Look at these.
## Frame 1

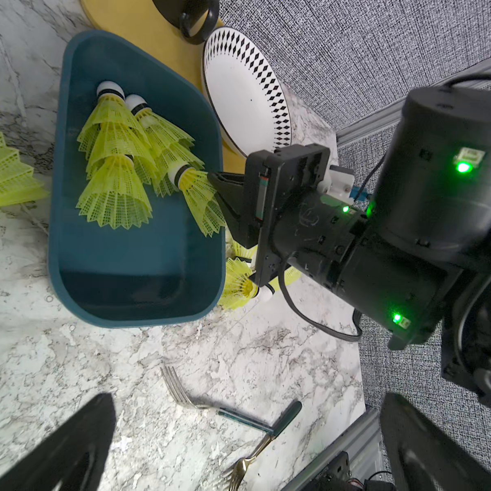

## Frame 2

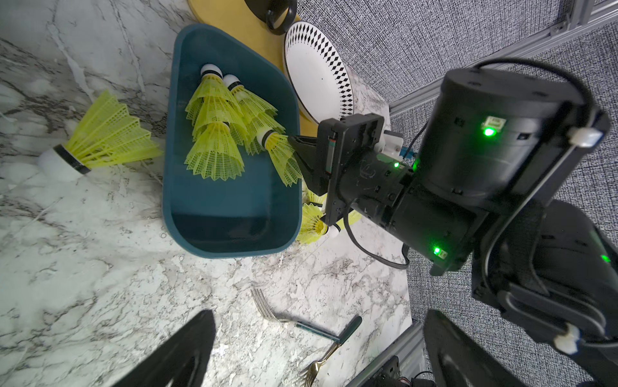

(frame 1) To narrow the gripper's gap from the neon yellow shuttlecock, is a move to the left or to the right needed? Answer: Left.
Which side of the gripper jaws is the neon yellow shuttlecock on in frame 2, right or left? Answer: Left.
